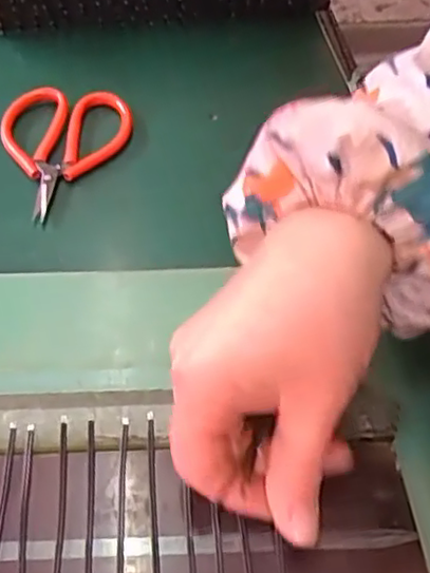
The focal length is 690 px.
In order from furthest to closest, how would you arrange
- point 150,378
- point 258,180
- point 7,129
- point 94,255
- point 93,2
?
point 93,2, point 7,129, point 94,255, point 150,378, point 258,180

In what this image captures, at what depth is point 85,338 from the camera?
327 millimetres

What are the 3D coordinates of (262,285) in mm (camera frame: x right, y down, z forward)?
(17, 0, 247)

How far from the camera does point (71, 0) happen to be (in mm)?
490

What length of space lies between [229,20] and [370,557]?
402mm

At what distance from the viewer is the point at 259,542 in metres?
0.27

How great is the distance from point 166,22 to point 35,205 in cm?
21.0

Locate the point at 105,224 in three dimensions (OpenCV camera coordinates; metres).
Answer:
(-0.062, -0.035, 0.383)

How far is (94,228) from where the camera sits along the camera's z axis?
379 mm

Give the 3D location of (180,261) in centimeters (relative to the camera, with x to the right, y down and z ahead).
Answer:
(-1.9, -1.4, 36.7)

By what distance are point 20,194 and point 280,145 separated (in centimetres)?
19.8

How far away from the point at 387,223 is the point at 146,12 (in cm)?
33.3

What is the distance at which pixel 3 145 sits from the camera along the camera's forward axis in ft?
1.39

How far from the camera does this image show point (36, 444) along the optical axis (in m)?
0.29

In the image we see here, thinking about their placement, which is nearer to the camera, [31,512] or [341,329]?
[341,329]

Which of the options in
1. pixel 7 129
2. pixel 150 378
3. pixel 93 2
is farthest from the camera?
pixel 93 2

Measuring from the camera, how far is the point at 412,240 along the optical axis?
9.88 inches

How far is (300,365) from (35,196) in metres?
0.22

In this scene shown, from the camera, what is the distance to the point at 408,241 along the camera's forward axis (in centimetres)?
25.2

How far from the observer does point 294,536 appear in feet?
0.82

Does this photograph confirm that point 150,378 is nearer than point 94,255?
Yes

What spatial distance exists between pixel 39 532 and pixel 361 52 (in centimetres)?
85.8

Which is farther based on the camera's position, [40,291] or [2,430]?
[40,291]
